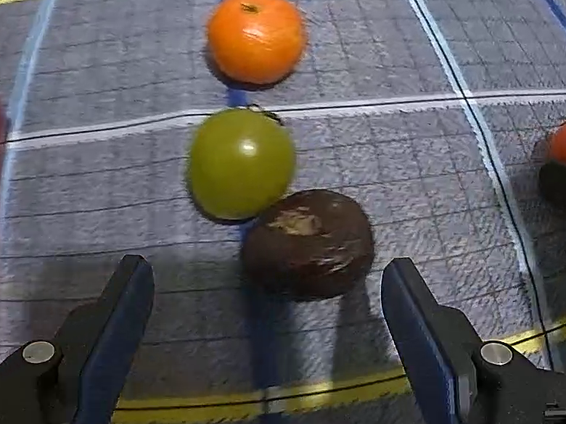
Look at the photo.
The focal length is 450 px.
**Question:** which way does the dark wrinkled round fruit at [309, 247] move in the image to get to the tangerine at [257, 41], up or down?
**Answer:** up

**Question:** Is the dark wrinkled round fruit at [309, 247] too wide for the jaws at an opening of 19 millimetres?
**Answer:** yep

